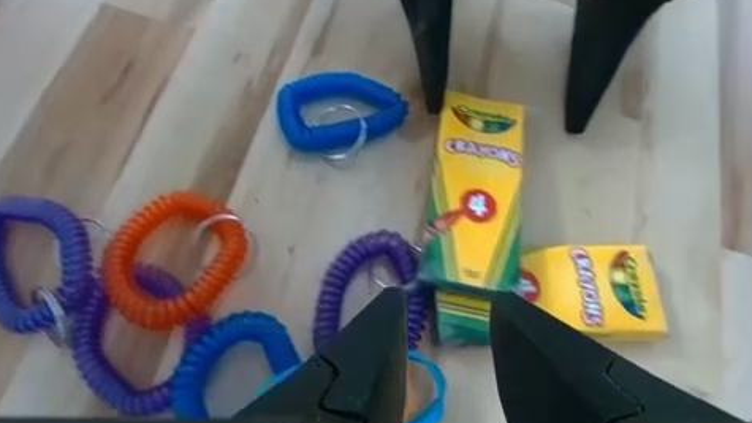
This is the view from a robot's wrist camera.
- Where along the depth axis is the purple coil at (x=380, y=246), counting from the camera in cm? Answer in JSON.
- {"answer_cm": 20.5}
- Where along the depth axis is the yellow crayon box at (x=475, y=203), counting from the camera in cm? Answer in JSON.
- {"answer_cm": 20.4}
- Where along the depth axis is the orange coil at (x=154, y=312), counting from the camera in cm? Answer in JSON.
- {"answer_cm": 17.0}
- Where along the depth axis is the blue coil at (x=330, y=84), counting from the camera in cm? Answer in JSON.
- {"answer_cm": 22.9}
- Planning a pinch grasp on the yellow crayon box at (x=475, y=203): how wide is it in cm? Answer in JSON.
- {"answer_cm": 3.6}
